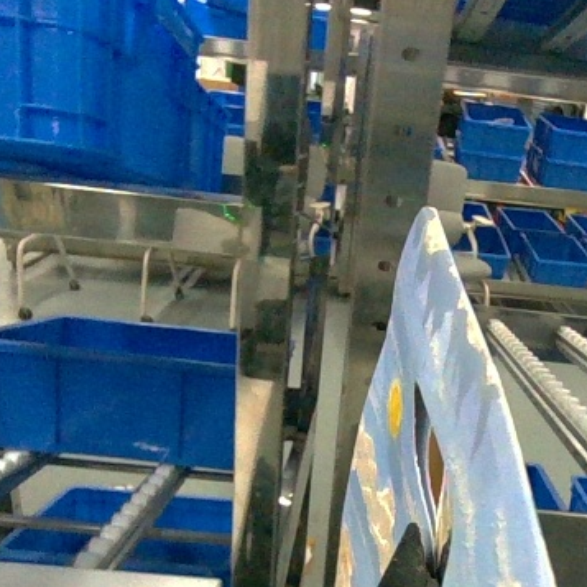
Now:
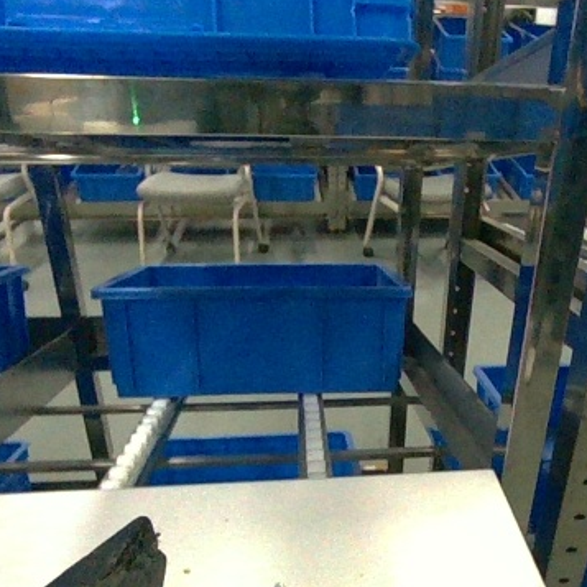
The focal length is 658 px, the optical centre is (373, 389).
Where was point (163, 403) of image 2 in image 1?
[16, 456]
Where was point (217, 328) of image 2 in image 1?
[78, 387]
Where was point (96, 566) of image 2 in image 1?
on the gripper
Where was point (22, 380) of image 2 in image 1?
out of view
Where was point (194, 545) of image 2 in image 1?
out of view
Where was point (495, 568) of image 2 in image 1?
out of view
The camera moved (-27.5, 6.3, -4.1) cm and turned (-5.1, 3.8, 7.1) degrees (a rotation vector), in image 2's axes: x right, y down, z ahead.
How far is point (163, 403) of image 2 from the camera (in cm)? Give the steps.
Match in image 1: (16, 456)
Lens distortion: small
With the camera's turn undone = (16, 456) rotated by (5.1, -3.8, -7.1) degrees = (-31, 446)
Disparity in x = -31 - 163 = -194 px
Pixels from centre = -31 - 373 = -404 px
Depth = (focal length * move right - pixels from centre * move ahead) / disparity = (658 * (-27.5) - (-404) * (-4.1)) / (-194) = (-18095 - 1656.4) / (-194) = -19751.4 / (-194) = 101.8 cm
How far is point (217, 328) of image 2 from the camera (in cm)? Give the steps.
Match in image 1: (78, 387)
Lens distortion: small
With the camera's turn undone = (78, 387) rotated by (5.1, -3.8, -7.1) degrees = (22, 368)
Disparity in x = 22 - 217 = -195 px
Pixels from centre = 22 - 373 = -351 px
Depth = (focal length * move right - pixels from centre * move ahead) / disparity = (658 * (-27.5) - (-351) * (-4.1)) / (-195) = (-18095 - 1439.1) / (-195) = -19534.1 / (-195) = 100.2 cm
